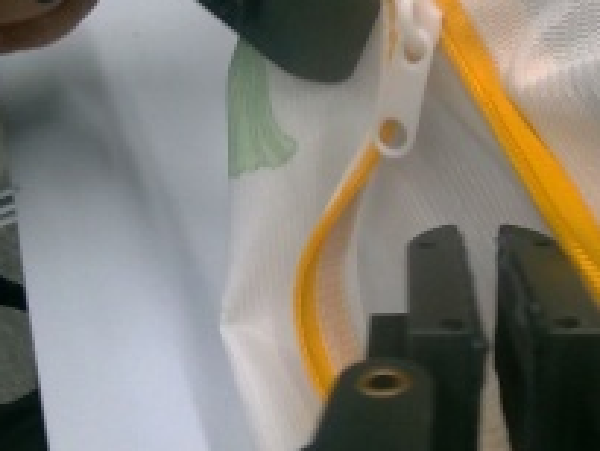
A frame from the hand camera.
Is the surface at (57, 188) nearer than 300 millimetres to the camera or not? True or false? true
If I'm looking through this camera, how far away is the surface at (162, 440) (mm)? About 164 millimetres from the camera.
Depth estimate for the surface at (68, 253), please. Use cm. The camera is 21.1 centimetres from the surface at (68, 253).
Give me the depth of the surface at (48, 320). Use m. Somewhere near 0.197 metres.
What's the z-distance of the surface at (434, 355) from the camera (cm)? The depth is 7.0 centimetres.
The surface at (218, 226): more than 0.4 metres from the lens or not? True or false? false
